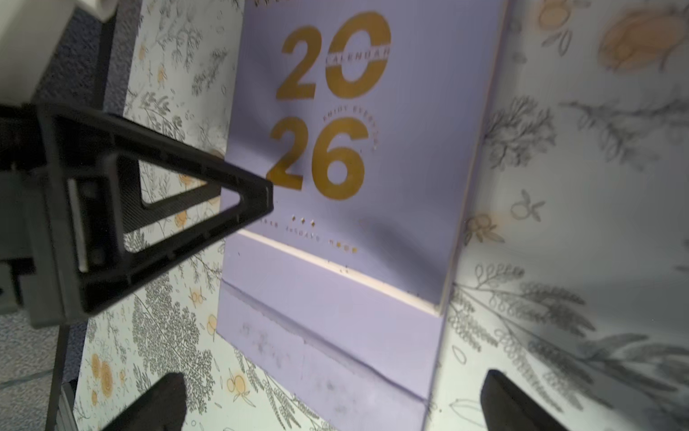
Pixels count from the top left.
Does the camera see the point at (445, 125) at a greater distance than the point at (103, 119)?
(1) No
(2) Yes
(2)

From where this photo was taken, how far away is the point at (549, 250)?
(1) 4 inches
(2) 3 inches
(1)

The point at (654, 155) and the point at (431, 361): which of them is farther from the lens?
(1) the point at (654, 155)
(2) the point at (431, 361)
(2)

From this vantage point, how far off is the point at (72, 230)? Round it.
3 inches.

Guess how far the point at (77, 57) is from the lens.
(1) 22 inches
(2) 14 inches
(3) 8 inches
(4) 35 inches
(2)

